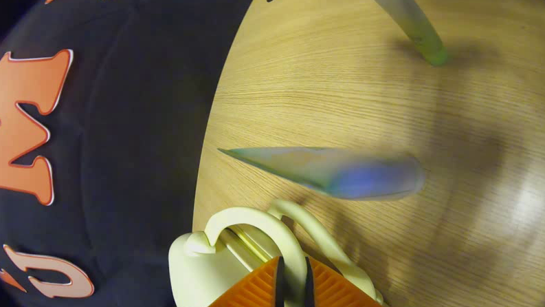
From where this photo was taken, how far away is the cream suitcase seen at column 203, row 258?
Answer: 18.8 centimeters
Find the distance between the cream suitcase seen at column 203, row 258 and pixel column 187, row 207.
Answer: 48.9 centimeters
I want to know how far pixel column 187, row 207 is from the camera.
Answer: 63.1 centimeters
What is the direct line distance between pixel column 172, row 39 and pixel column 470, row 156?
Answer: 55.5 centimeters
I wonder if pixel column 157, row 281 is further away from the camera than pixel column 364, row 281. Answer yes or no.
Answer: yes
